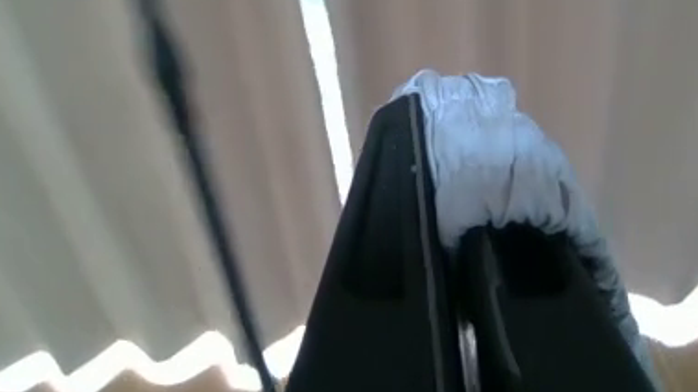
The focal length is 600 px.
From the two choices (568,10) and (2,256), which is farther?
(2,256)

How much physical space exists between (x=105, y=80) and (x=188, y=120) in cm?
39.3

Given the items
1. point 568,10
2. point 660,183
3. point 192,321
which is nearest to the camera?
point 568,10

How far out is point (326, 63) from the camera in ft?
2.625

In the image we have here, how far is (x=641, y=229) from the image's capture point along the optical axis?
3.254 ft

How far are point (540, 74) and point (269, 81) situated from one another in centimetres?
37.6

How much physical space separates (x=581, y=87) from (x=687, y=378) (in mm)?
602

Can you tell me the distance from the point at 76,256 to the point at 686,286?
1074mm

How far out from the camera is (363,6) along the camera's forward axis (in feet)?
2.483

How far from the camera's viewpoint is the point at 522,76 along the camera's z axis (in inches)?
32.16

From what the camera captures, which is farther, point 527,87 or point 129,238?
point 129,238

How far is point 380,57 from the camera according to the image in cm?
80.6

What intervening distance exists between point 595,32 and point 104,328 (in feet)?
3.298

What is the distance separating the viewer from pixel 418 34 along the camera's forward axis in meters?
0.784

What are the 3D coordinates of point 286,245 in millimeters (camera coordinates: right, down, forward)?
(-106, 81, 1051)

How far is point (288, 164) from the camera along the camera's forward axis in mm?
927

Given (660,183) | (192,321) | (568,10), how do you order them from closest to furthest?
(568,10), (660,183), (192,321)

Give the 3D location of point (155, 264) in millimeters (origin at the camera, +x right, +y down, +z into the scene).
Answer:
(-330, 113, 1070)

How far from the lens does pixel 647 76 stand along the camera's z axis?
2.660 feet

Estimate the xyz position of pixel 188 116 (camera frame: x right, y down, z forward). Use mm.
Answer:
(-137, -69, 522)

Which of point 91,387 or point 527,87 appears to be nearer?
point 527,87

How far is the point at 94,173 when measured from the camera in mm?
950

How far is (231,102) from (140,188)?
0.222m
